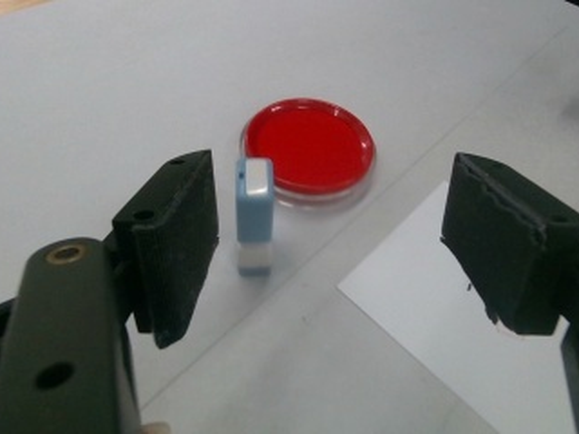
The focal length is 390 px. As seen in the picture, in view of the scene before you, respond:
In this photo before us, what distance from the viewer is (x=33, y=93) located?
0.252m

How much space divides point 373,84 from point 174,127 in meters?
0.149

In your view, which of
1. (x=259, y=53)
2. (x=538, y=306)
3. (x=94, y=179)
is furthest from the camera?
(x=259, y=53)

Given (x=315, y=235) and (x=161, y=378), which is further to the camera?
(x=315, y=235)

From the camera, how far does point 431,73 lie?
30.8 centimetres

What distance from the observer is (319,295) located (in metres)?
0.188

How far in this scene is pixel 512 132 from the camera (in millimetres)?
274

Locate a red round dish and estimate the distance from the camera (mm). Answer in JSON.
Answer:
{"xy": [310, 147], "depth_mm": 228}

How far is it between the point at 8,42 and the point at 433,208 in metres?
0.307

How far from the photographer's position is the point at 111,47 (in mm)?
287

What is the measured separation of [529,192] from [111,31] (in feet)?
1.028

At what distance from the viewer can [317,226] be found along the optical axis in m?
0.211

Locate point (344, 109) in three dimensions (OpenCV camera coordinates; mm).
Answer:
(38, -75, 271)

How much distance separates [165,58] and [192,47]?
24 mm

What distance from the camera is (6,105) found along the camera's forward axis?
0.243 metres

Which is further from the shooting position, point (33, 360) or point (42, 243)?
point (42, 243)

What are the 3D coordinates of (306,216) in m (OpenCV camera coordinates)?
(0.010, 0.000, 0.214)

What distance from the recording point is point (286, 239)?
0.671 ft
